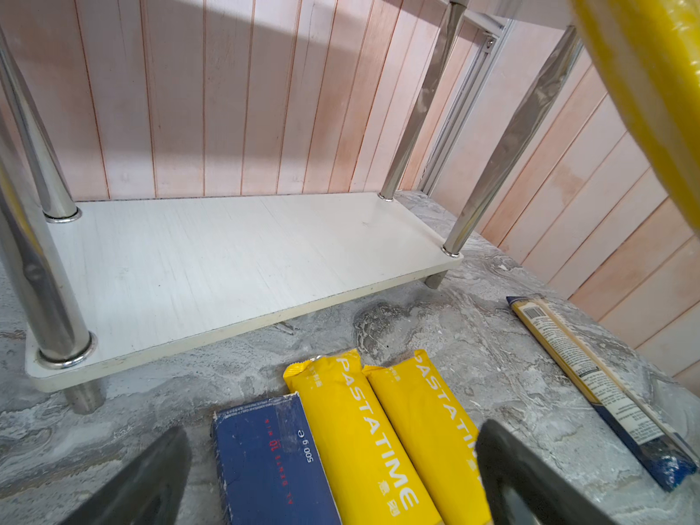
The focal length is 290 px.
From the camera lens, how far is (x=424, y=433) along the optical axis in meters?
0.274

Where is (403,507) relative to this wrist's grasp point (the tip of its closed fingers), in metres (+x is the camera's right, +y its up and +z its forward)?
(0.046, -0.120, 0.127)

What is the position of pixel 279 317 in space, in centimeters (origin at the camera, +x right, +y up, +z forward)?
(-6.8, -4.9, 27.6)

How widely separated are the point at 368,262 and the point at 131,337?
0.259 m

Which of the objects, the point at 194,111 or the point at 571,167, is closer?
the point at 194,111

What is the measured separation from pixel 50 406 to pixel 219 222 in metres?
0.213

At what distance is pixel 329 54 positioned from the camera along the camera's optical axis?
0.531 meters

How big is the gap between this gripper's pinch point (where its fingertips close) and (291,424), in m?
0.154

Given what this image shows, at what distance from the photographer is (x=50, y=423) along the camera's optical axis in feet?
0.670

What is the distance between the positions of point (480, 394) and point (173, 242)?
1.264 feet

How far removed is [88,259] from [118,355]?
0.343ft

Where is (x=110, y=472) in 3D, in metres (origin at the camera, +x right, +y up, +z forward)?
(-0.172, -0.140, 0.196)

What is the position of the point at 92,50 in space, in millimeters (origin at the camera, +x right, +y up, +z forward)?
(-319, 245, 351)

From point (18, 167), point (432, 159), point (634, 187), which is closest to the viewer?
point (18, 167)

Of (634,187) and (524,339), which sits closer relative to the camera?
(524,339)

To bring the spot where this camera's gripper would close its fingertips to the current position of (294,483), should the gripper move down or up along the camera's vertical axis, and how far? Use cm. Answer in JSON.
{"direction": "down", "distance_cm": 8.8}

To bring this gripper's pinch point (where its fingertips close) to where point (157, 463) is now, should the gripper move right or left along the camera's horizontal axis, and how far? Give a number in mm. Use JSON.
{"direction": "left", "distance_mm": 43}

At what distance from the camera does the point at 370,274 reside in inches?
14.15

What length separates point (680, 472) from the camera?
34.5 centimetres

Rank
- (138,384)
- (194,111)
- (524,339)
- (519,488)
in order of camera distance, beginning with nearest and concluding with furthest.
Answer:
(519,488) < (138,384) < (194,111) < (524,339)

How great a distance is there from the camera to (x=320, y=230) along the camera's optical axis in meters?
0.399

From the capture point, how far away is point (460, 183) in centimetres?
82.2

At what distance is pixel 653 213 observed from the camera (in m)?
0.571

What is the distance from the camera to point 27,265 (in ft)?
0.460

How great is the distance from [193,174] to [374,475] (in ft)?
1.641

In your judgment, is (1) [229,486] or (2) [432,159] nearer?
(1) [229,486]

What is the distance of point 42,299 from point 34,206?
5.1 centimetres
